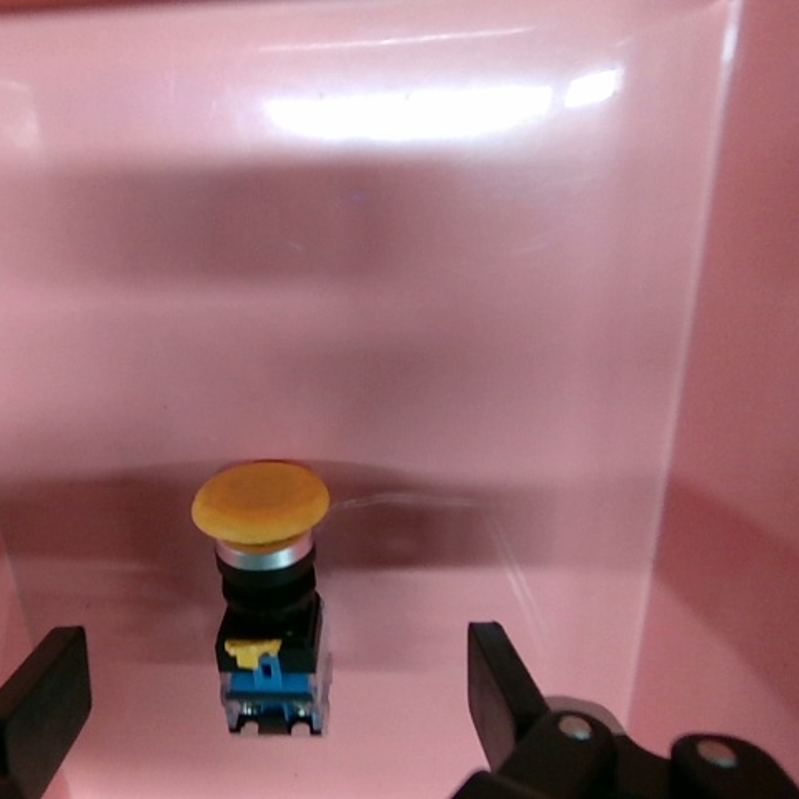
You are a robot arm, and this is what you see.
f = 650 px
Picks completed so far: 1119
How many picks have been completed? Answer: 1119 picks have been completed so far.
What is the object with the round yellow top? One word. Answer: Button
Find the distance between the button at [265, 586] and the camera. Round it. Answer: about 18 centimeters
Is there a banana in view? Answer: No, there's no banana
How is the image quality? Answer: Slightly soft, with bright glare
